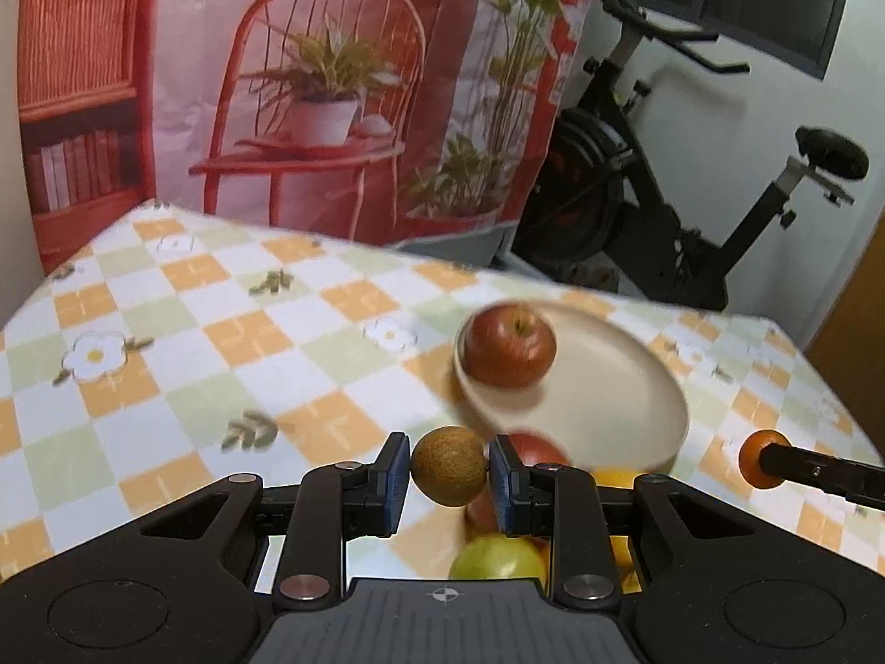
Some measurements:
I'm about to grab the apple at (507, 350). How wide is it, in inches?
I'd put it at 2.6 inches.

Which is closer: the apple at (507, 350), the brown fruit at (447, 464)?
Going with the brown fruit.

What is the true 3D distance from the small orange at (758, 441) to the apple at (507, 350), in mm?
Roughly 178 millimetres.

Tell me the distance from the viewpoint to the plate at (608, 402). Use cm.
37.7 centimetres from the camera.

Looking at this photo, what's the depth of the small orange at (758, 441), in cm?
That's 23.9 centimetres.

